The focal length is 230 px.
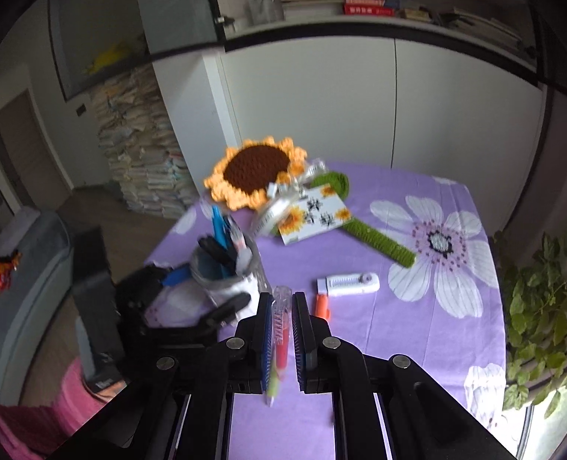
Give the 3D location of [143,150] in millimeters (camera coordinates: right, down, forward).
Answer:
(-754, -439, 1023)

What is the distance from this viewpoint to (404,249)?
281 millimetres

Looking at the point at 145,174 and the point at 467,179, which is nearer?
the point at 467,179

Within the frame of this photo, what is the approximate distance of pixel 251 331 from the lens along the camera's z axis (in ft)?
0.29

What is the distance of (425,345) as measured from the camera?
201 mm

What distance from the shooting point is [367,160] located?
2.207 ft

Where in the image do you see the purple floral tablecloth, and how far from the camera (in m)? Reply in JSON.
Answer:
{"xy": [413, 338], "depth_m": 0.211}

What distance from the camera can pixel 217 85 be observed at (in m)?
0.61

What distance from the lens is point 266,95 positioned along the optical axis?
62.5 cm

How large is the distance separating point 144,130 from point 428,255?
1229 millimetres

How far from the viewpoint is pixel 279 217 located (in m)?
0.33

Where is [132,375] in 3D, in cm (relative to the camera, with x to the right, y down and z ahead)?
(-10.8, 10.3, 11.2)

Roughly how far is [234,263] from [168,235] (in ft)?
0.83

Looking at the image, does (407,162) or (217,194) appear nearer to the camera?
(217,194)

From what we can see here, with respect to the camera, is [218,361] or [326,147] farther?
[326,147]

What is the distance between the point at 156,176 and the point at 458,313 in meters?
1.37

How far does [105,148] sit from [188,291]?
1.46m

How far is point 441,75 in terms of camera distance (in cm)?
39.3
